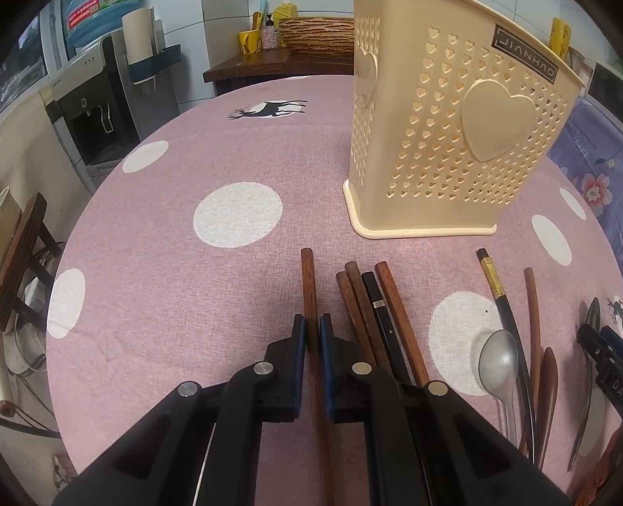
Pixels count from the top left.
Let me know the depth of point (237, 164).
21.8 centimetres
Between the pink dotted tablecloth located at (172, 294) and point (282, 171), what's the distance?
13.8 centimetres
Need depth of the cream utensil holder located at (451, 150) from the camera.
10.6 centimetres
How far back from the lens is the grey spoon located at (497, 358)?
10.3 centimetres
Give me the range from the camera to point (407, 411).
5.9 centimetres
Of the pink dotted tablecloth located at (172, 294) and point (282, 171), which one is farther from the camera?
point (282, 171)
